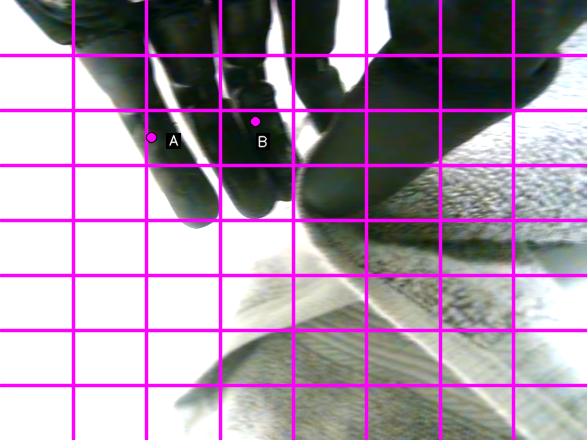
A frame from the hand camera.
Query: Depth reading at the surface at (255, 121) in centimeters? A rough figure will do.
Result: Roughly 14 cm
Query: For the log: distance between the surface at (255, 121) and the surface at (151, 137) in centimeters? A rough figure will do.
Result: Roughly 4 cm
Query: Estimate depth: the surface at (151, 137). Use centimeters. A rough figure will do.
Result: Roughly 12 cm
